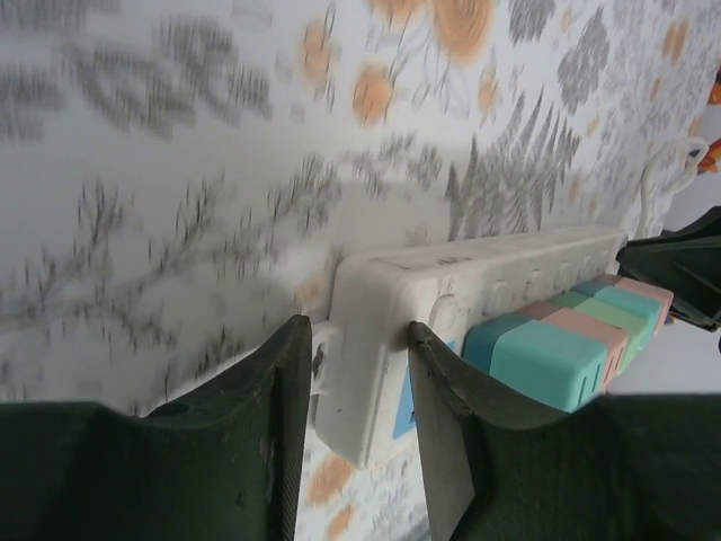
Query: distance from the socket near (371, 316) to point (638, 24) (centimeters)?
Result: ~31.3 cm
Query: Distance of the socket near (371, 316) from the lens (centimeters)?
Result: ~14.9 cm
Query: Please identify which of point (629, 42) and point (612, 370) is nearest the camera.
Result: Point (612, 370)
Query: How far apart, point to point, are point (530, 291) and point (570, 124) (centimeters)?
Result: ~12.2 cm
